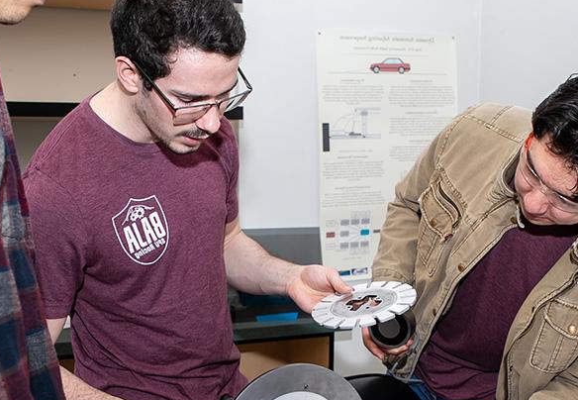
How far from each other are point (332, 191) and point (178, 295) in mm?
1711

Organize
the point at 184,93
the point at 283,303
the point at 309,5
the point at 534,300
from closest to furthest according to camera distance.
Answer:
the point at 184,93, the point at 534,300, the point at 283,303, the point at 309,5

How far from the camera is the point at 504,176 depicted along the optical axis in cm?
172

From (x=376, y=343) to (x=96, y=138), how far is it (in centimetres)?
83

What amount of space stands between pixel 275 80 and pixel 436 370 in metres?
1.49

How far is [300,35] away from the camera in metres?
3.09

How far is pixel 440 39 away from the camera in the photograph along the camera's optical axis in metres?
3.38

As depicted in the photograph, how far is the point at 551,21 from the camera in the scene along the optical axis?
9.88 feet

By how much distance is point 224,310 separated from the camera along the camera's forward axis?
63.0 inches

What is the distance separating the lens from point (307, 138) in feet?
10.2

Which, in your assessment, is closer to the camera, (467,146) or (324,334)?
(467,146)

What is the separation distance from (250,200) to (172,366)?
1.58m

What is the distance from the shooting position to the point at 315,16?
3.13 metres

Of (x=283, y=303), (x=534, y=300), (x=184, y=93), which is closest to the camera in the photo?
(x=184, y=93)

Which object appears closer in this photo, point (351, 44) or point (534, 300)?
point (534, 300)

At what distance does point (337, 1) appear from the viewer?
3178mm

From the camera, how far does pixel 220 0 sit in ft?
4.63

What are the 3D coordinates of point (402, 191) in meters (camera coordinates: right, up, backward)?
(0.29, 0.02, -2.08)

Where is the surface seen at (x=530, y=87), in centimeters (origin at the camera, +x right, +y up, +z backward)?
(90, 42, -310)

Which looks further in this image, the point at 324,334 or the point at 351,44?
the point at 351,44

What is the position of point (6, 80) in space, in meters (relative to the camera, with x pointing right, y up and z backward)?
(-0.94, 0.39, -2.57)

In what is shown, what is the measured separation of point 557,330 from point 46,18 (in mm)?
1896

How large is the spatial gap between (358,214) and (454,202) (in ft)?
4.35
